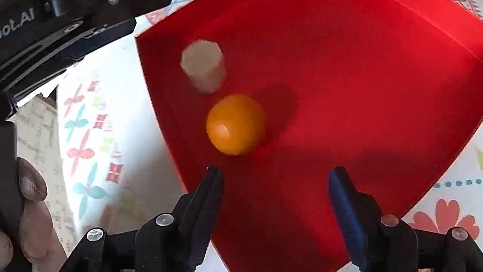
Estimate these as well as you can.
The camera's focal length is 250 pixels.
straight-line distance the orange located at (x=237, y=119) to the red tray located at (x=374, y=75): 10.2 cm.
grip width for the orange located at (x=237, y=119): 3.4 cm.
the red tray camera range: 16.7 cm.
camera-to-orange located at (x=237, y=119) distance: 13.5 cm.
